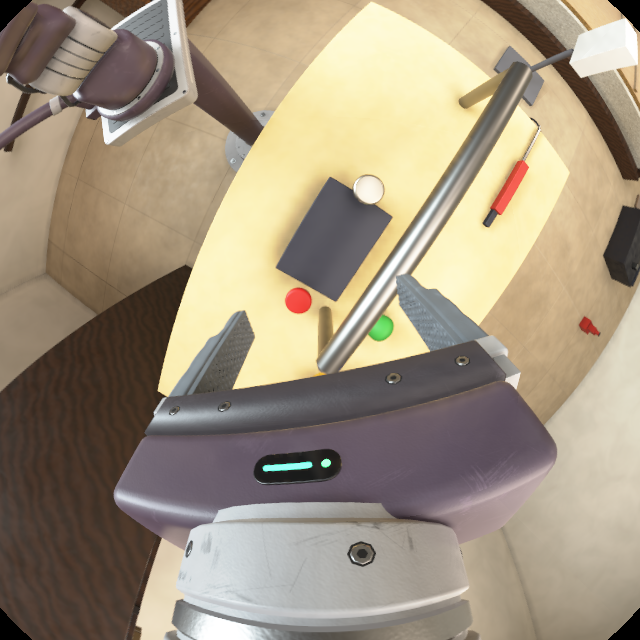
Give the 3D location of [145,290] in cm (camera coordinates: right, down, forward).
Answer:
(-72.2, -12.2, 90.2)

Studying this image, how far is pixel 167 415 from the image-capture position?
2.86 inches

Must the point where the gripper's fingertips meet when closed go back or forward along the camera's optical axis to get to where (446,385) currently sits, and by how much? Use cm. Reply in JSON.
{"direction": "back", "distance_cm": 12.7}

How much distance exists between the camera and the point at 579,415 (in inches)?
61.08

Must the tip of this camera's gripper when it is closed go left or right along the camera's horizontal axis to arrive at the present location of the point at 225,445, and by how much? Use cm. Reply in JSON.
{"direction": "left", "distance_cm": 2.5}

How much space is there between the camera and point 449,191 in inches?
8.40

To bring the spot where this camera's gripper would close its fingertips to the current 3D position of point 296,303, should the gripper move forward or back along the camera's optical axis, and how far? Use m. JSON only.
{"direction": "forward", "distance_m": 0.194}

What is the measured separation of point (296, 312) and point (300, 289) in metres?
0.036

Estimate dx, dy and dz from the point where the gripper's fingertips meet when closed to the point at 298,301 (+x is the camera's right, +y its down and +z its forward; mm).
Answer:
(-33, -18, 192)

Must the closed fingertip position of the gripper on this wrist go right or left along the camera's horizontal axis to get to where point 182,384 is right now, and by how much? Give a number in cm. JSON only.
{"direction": "left", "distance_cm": 6.7}

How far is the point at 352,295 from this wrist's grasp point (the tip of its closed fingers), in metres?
0.278

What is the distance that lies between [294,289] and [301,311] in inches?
1.38

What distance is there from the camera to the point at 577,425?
1523 mm

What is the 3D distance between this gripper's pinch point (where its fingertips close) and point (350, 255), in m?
0.214

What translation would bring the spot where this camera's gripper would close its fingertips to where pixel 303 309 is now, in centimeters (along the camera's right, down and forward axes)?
(-2.6, -0.7, 19.8)

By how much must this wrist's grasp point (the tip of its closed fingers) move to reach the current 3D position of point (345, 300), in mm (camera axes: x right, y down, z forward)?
(44, -26, 274)

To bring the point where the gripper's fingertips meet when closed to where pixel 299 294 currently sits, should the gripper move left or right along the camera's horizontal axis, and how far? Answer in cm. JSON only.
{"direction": "left", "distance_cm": 3.1}

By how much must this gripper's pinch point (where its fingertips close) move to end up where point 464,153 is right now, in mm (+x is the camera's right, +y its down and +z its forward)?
(146, -162, 13)

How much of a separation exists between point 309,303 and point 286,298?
3.5 centimetres

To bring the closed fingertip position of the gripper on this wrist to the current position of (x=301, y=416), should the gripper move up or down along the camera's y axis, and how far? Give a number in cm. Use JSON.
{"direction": "down", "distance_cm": 3.3}
